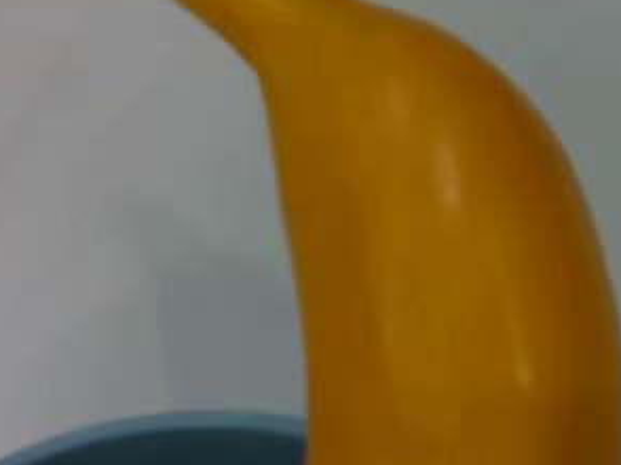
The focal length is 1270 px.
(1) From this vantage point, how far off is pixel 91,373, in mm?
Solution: roughly 315 millimeters
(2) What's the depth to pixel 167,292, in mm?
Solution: roughly 322 millimeters
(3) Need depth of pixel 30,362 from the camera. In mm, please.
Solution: roughly 321 millimeters
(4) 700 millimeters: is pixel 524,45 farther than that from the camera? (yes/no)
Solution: no
